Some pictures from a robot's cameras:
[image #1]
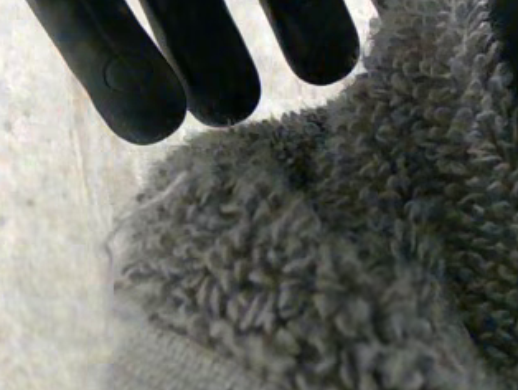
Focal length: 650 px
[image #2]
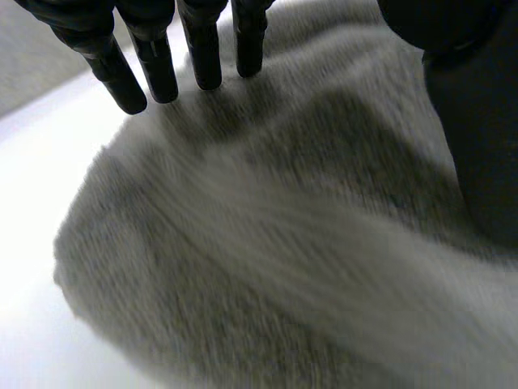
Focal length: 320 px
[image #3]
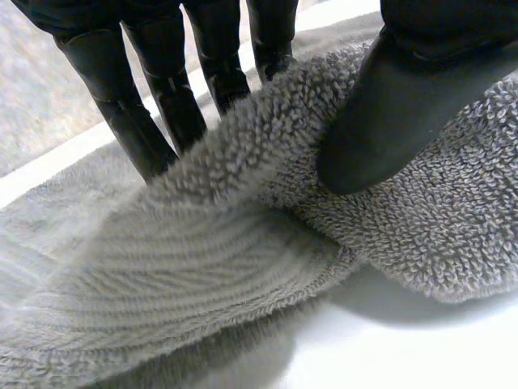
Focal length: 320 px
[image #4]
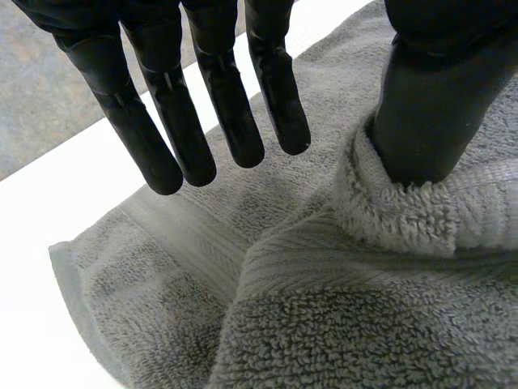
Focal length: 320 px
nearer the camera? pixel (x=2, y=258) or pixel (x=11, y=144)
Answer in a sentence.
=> Between pixel (x=2, y=258) and pixel (x=11, y=144), the one more in the foreground is pixel (x=2, y=258).
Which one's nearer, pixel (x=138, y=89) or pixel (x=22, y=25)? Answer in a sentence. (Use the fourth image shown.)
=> Of pixel (x=138, y=89) and pixel (x=22, y=25), the camera is closer to pixel (x=22, y=25).
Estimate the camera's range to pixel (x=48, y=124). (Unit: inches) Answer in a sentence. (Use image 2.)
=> Pixel (x=48, y=124) sits 17.7 in from the camera.
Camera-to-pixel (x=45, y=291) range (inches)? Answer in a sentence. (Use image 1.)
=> The depth at pixel (x=45, y=291) is 26.1 in.
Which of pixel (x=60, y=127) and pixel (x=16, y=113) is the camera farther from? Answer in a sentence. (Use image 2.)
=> Ranking pixel (x=60, y=127) and pixel (x=16, y=113) by depth, the farther comes out as pixel (x=16, y=113).
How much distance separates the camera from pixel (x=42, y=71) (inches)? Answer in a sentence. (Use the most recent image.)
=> As far as I can tell, pixel (x=42, y=71) is 20.9 in from the camera.
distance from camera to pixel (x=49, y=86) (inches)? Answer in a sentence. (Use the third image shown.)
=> The range from the camera to pixel (x=49, y=86) is 20.3 in.
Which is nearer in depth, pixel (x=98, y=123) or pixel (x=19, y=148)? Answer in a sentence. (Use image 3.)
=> Between pixel (x=98, y=123) and pixel (x=19, y=148), the one more in the foreground is pixel (x=19, y=148).
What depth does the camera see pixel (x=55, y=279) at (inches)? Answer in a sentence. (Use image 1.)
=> Measured from the camera, pixel (x=55, y=279) is 26.3 in away.
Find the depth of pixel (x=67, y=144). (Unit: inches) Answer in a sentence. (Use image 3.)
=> From where the picture was taken, pixel (x=67, y=144) is about 20.8 in away.
